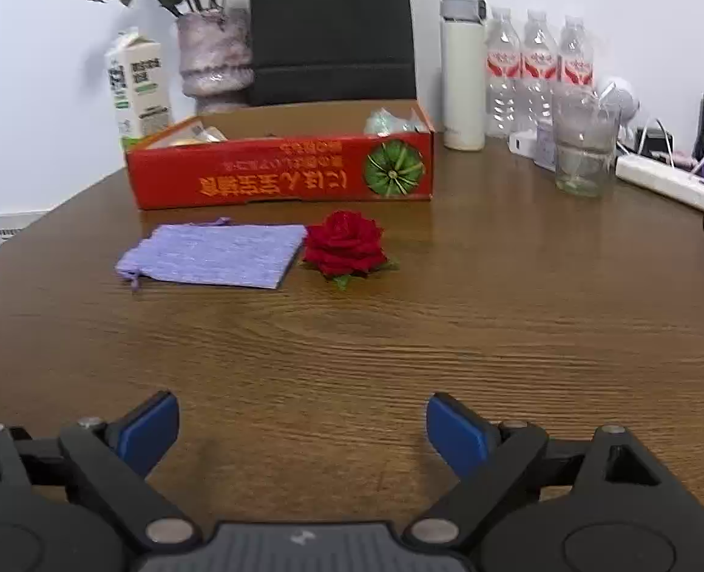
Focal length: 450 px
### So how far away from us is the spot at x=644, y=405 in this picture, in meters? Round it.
0.20 m.

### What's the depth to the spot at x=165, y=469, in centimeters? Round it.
18 cm.

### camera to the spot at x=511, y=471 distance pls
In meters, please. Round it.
0.07 m.

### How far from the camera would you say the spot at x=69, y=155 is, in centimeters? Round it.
90 cm.

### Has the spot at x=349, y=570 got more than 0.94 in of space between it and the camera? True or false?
True.

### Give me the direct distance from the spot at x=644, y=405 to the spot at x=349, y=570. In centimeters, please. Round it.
22 cm.

